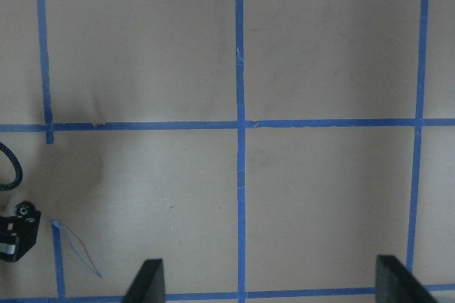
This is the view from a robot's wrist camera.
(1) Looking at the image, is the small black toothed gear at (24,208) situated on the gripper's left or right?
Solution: Left.
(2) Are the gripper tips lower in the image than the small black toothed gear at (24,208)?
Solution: Yes.
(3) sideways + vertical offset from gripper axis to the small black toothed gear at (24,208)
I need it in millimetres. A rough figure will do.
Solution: Shift 294 mm to the left and 64 mm down.
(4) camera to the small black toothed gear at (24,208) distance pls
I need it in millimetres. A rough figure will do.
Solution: It's about 450 mm away.
